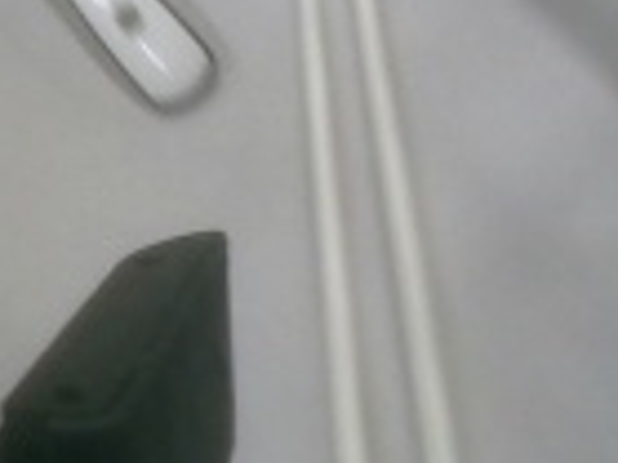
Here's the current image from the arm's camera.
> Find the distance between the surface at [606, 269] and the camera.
Approx. 19.6 centimetres.
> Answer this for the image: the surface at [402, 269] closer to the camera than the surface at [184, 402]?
No.
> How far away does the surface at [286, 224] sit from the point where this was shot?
Approx. 20.5 centimetres.
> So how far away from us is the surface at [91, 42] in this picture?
Approx. 22.2 centimetres.
